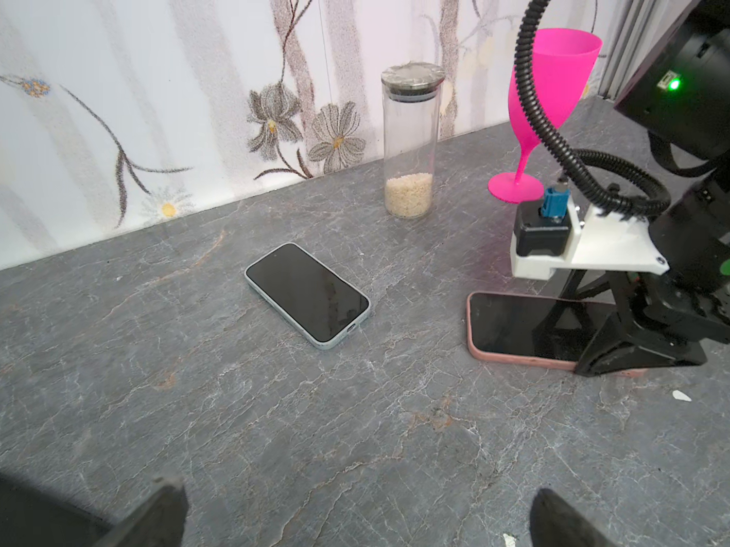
the pale grey case at <323, 345> side-to-side offset from the gripper axis (centimeters):
left: 2.9
fingertip approach offset of the pale grey case at <323, 345> (centimeters):
22.0
the black soft phone case at <11, 534> forward separation from fingertips along the gripper's axis (centimeters):
9.6
vertical fingertip jog to the black soft phone case at <11, 534> in wrist frame (centimeters):
down: 16.4
